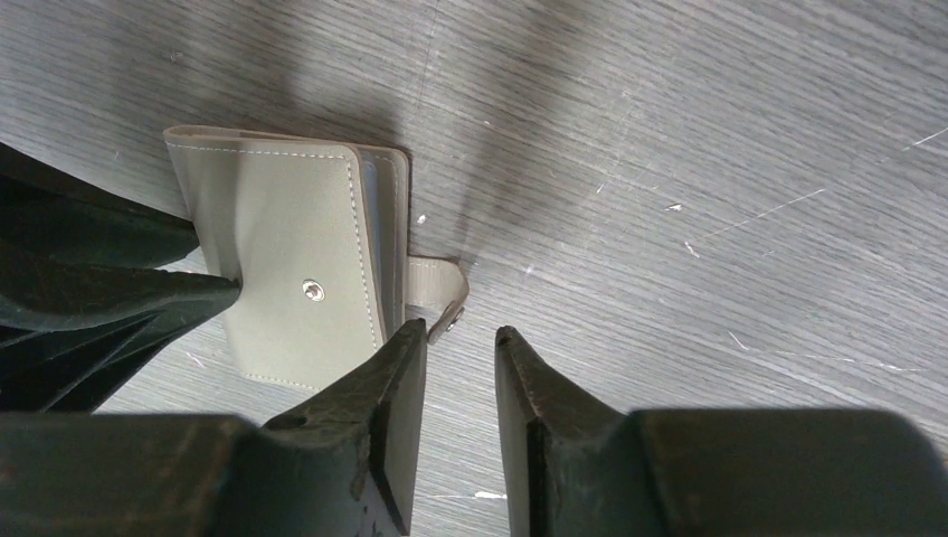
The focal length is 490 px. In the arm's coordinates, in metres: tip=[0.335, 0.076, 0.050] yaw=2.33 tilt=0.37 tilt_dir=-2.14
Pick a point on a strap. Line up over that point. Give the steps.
Strap: at (439, 288)
Going straight down, the gripper lands at: (469, 271)
Error right in the picture: about -0.012 m
Error up in the picture: about -0.008 m
Picture right, in the arm's axes = (cos(yaw), sin(yaw)) = (cos(2.33), sin(2.33)) = (-0.688, 0.725)
Picture up, in the arm's axes = (-sin(yaw), cos(yaw)) = (-0.725, -0.688)
Move = error right * picture right + error up * picture up = -0.012 * (-0.688, 0.725) + (-0.008) * (-0.725, -0.688) = (0.014, -0.003) m
Target = tip + move = (0.335, 0.076) + (0.014, -0.003) = (0.349, 0.073) m
Distance to move = sqrt(0.014^2 + (-0.003)^2) = 0.014 m
Already lined up (within 0.02 m)? 0.014 < 0.02, so yes
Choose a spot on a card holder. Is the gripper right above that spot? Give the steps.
Card holder: at (297, 200)
Going straight down, the gripper lands at: (469, 271)
Error right in the picture: about -0.055 m
Error up in the picture: about 0.033 m
Picture right, in the arm's axes = (cos(yaw), sin(yaw)) = (cos(2.33), sin(2.33)) = (-0.688, 0.725)
Picture up, in the arm's axes = (-sin(yaw), cos(yaw)) = (-0.725, -0.688)
Move = error right * picture right + error up * picture up = -0.055 * (-0.688, 0.725) + 0.033 * (-0.725, -0.688) = (0.014, -0.063) m
Target = tip + move = (0.335, 0.076) + (0.014, -0.063) = (0.349, 0.013) m
Distance to move = sqrt(0.014^2 + (-0.063)^2) = 0.065 m
Lined up (within 0.02 m)? 0.065 >= 0.02, so no
